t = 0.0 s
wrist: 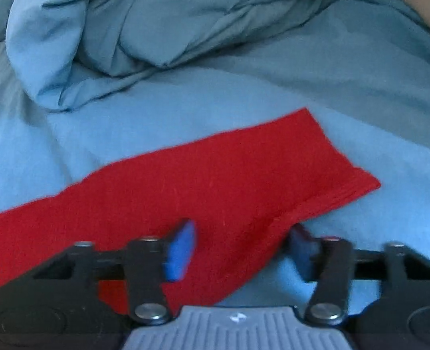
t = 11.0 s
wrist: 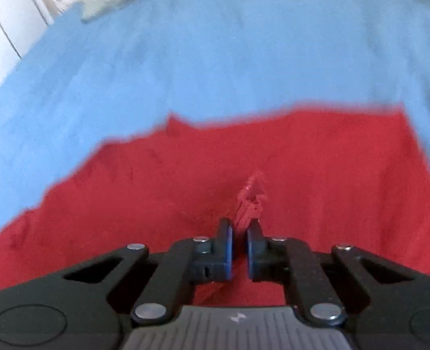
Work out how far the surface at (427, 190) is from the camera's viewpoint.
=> The picture puts the surface at (427, 190) at a depth of 17.1 cm.
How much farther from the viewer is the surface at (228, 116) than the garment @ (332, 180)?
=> The depth offset of the surface at (228, 116) relative to the garment @ (332, 180) is 9.3 cm.
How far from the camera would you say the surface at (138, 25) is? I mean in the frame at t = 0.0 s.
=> Measured from the camera, the surface at (138, 25) is 25.8 cm away.
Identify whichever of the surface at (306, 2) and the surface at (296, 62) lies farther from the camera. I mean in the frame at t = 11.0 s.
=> Seen from the camera, of the surface at (306, 2) and the surface at (296, 62) the further one is the surface at (306, 2).
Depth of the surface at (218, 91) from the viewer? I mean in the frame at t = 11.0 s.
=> The surface at (218, 91) appears at a camera distance of 33.0 cm.
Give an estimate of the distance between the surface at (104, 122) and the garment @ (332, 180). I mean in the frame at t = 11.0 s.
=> The 3D distance between the surface at (104, 122) and the garment @ (332, 180) comes to 29.7 cm.
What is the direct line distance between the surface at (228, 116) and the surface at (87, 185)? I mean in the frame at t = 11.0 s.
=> distance from the surface at (228, 116) to the surface at (87, 185) is roughly 16.6 cm
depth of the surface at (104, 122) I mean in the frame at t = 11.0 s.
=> The range from the camera to the surface at (104, 122) is 37.3 cm.
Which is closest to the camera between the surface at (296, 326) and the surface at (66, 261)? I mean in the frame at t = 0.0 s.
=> Between the surface at (296, 326) and the surface at (66, 261), the one closer to the camera is the surface at (296, 326).
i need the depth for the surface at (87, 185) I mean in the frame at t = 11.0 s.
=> In camera coordinates, the surface at (87, 185) has a depth of 29.5 cm.
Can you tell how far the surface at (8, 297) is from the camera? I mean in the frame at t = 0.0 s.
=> The picture puts the surface at (8, 297) at a depth of 5.7 cm.
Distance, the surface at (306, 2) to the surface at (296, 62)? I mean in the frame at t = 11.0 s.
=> The vector from the surface at (306, 2) to the surface at (296, 62) has a length of 18.4 cm.
